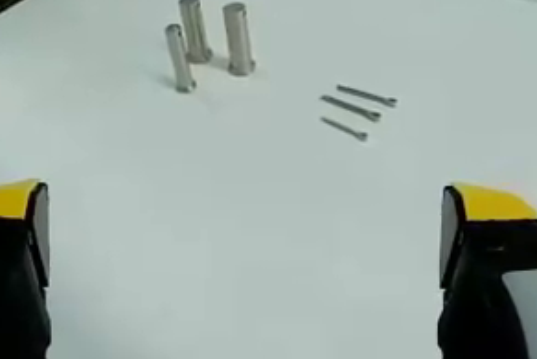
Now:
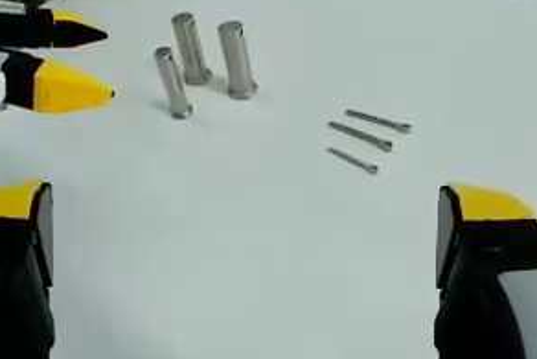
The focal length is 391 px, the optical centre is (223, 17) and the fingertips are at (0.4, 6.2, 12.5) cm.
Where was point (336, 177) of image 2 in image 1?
[329, 147]
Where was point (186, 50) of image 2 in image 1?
[191, 30]
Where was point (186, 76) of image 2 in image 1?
[189, 54]
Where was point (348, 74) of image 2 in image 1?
[338, 56]
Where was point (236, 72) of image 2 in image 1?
[237, 51]
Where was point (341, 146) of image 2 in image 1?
[332, 116]
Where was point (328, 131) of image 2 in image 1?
[321, 104]
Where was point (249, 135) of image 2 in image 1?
[248, 108]
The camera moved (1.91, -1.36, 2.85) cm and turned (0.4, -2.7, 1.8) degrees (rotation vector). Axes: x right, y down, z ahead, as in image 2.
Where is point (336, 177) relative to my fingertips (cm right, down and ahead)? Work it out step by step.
In image 1: (329, 147)
Lens distortion: too large to triangulate
Depth by eye: about 23.3 cm
Right of the camera: about 7.3 cm
Down from the camera: about 10.4 cm
Offset = (right, down, depth) - fingertips = (7.3, 10.4, 23.3) - (0.4, 6.2, 12.5) = (6.9, 4.2, 10.8) cm
Between the fingers? no
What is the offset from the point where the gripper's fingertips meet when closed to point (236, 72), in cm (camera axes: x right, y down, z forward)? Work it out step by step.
In image 1: (237, 51)
Lens distortion: small
Without the rotation = (237, 51) rotated by (-0.4, 2.7, -1.8) degrees = (257, 53)
Parallax in x = 257 - 236 = 21 px
Pixels from centre = 257 - 223 = 34 px
Depth = (focal length * move right - pixels from centre * move ahead) / parallax = (391 * 1.91 - 34 * 2.85) / 21 = (746.81 - 96.9) / 21 = 649.91 / 21 = 30.9 cm
Right of the camera = (x - centre x) * depth / focal length = (236 - 223) * 30.9 / 391 = 1.0 cm
Down from the camera = (y - centre y) * depth / focal length = (72 - 17) * 30.9 / 391 = 4.3 cm
Offset = (right, down, depth) - fingertips = (1.0, 4.3, 30.9) - (0.4, 6.2, 12.5) = (0.6, -1.9, 18.4) cm
Between the fingers? no
